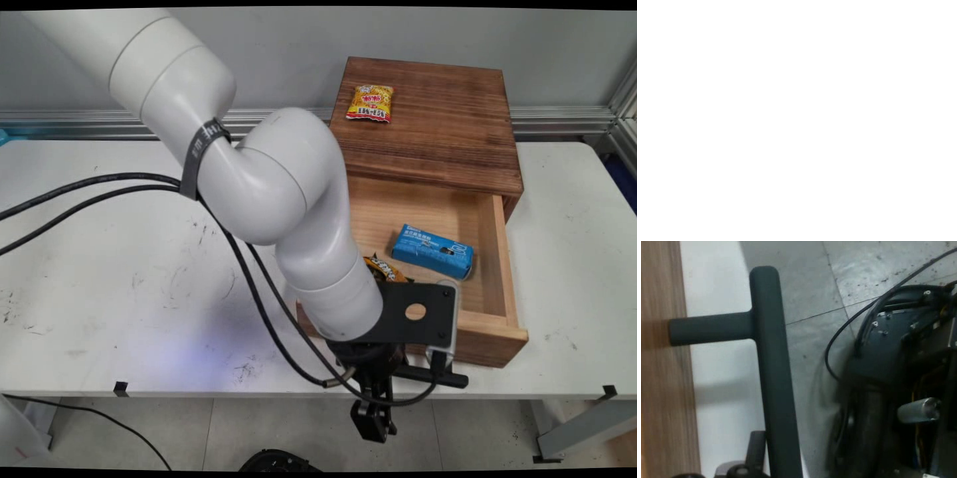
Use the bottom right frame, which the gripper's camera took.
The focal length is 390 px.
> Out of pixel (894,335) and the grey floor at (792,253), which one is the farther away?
The grey floor at (792,253).
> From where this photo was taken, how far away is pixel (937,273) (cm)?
91.4 cm.
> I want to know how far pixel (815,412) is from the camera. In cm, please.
83.1 cm.
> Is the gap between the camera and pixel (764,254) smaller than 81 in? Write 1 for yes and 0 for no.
1
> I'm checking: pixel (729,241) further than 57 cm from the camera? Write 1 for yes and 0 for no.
0
